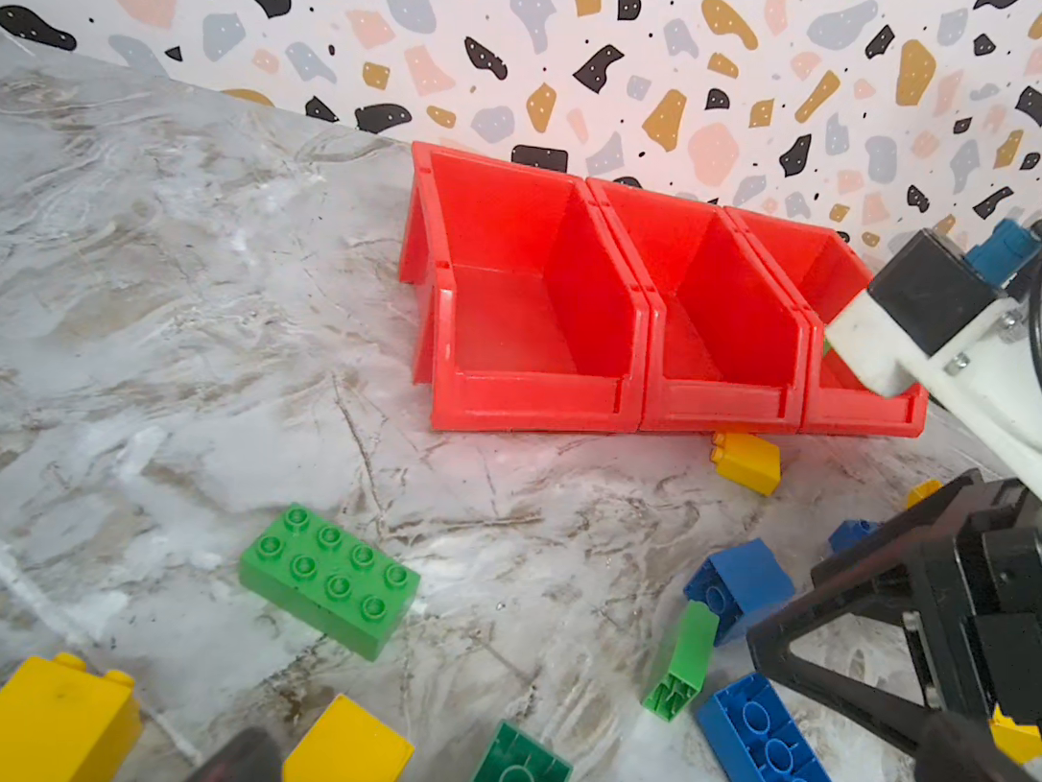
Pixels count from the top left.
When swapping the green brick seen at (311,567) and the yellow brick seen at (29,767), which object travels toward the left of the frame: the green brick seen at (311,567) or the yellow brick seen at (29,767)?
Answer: the green brick
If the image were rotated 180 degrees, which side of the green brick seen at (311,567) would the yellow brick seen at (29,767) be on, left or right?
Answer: right
